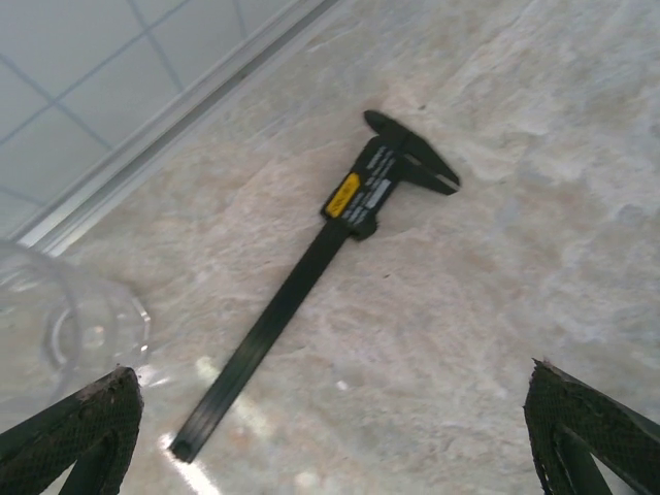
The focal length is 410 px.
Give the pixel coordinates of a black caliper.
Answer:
(292, 293)

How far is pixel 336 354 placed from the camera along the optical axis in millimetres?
243

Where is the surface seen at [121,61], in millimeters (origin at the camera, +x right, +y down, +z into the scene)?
(-127, -115, 244)

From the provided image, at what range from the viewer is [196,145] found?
0.265 metres

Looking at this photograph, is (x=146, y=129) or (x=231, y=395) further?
(x=146, y=129)

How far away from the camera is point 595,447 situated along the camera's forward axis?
0.072 m

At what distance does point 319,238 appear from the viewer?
0.244m

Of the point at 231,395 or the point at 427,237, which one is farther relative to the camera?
the point at 427,237

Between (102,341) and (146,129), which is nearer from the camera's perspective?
(102,341)

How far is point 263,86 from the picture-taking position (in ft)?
0.895

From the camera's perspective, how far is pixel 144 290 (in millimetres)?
248

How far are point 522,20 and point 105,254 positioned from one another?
0.326 m

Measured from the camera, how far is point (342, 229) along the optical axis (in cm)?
24.3

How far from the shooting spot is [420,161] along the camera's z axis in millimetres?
249

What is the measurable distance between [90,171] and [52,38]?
87 mm

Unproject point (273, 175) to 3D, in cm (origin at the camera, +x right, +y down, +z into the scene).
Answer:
(-3.6, -4.8, 26.2)

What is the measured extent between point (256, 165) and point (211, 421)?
0.518 feet

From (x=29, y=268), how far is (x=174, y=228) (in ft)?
0.281
